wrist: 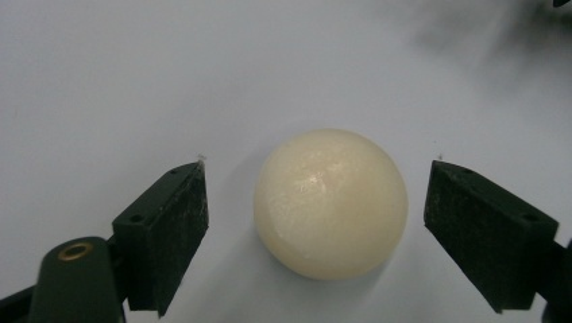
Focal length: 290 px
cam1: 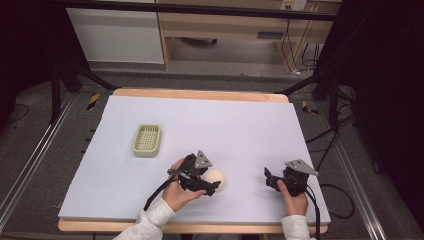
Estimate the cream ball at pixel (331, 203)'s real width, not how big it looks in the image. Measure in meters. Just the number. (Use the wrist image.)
0.065
